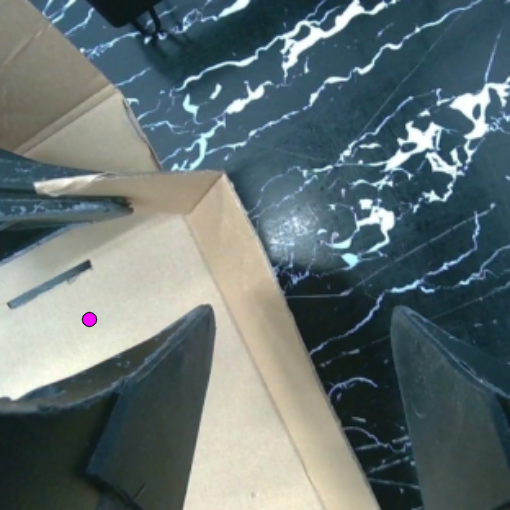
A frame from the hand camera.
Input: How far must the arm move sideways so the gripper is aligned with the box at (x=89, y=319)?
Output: The left/right displacement of the box at (x=89, y=319) relative to the tool tip is 10.8 centimetres left.
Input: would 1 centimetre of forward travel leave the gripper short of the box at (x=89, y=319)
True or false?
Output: true
